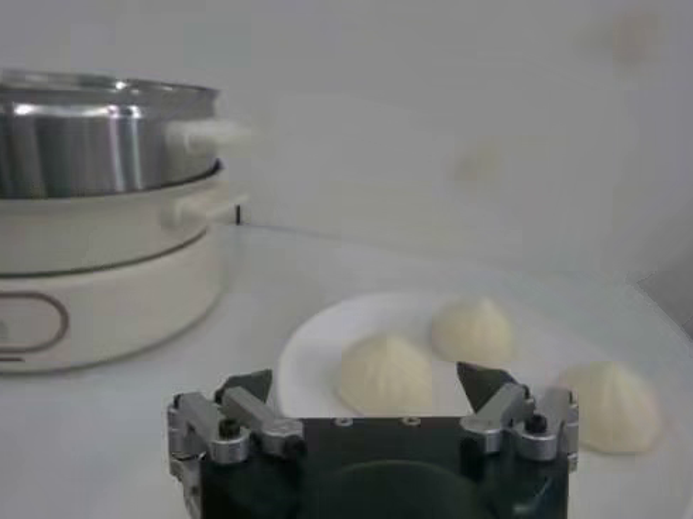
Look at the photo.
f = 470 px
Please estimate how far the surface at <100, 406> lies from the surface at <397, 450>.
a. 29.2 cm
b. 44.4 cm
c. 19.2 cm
a
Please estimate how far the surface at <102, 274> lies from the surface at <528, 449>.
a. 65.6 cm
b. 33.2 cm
b
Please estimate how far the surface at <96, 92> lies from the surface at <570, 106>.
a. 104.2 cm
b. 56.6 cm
b
